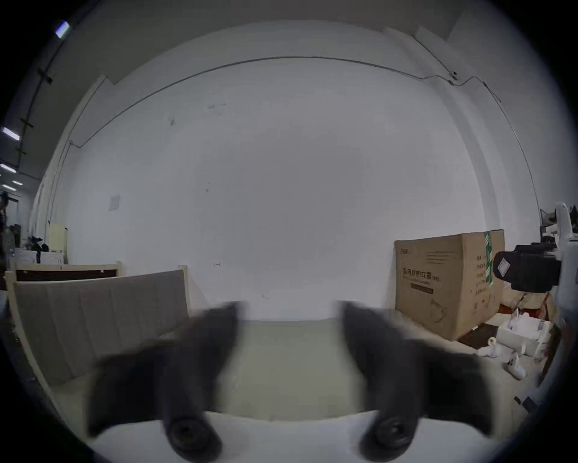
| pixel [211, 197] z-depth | 1159 millimetres |
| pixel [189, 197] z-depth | 1167 millimetres |
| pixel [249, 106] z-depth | 1234 millimetres |
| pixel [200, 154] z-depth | 1204 millimetres |
